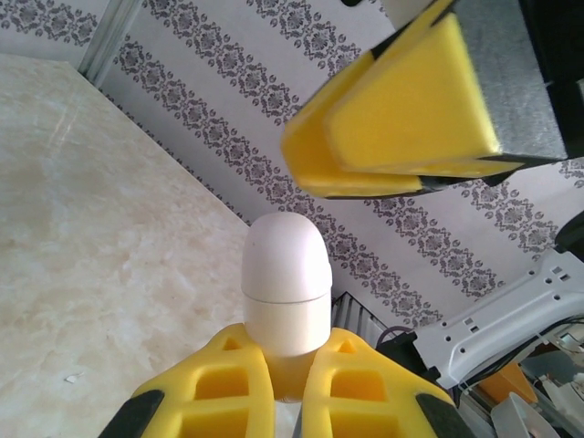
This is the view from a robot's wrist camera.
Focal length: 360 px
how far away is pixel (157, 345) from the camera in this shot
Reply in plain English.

Roughly 0.379 metres from the viewpoint.

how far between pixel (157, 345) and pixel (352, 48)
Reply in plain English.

I get 0.572 metres.

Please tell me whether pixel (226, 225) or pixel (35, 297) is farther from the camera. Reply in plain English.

Pixel (226, 225), by depth.

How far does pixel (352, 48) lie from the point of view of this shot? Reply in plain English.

That's 0.639 metres.

